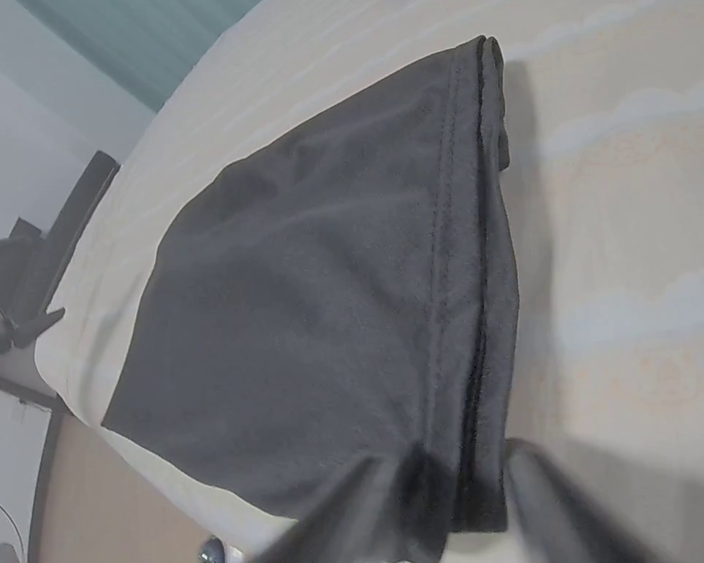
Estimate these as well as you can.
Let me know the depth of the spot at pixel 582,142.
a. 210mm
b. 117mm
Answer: b
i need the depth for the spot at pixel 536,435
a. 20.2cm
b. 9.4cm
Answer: b
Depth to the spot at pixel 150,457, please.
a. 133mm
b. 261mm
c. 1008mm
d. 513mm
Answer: b
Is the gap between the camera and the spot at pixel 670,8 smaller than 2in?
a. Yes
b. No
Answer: b
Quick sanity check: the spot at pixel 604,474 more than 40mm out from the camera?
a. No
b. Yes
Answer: b
